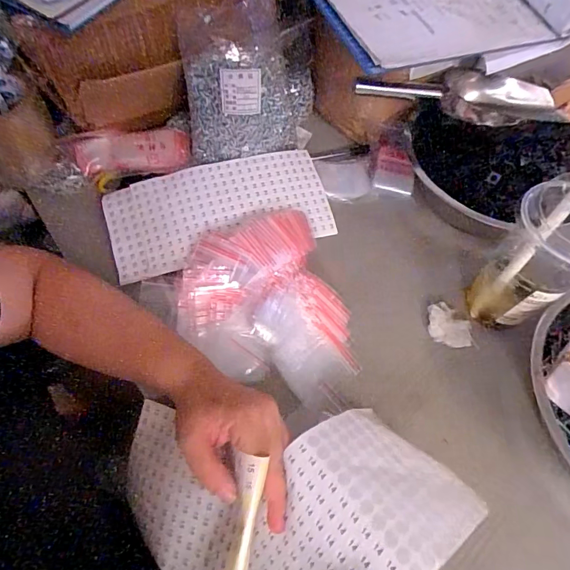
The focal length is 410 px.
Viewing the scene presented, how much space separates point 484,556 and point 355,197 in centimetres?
40.3

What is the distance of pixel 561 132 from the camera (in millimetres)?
483

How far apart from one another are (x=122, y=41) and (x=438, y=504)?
0.53 meters

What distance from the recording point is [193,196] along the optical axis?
1.618ft

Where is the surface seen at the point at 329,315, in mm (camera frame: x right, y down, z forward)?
(48, 33, 448)

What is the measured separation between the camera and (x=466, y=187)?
19.24 inches

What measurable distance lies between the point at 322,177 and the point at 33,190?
1.202 ft

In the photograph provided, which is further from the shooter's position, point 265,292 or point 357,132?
point 357,132

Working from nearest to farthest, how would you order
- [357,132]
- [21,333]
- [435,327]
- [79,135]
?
1. [21,333]
2. [435,327]
3. [79,135]
4. [357,132]

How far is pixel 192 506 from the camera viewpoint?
1.117ft

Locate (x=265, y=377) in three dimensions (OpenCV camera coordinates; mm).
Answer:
(-19, 93, 417)

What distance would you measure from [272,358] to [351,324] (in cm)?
10.1

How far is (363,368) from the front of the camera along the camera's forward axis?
437mm

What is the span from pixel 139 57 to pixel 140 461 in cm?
42.4

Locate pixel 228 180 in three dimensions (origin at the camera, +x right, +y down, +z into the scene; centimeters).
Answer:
(-6.9, -12.7, 50.5)

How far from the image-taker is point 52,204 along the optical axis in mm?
529

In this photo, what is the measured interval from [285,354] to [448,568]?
0.23 meters

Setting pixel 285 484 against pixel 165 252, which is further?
pixel 165 252

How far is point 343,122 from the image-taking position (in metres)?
0.59

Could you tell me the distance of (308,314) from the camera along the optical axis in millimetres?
444

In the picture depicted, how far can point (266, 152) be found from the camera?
52.7 centimetres

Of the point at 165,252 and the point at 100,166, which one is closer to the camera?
the point at 165,252

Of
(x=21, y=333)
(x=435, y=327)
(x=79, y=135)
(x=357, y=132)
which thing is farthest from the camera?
(x=357, y=132)
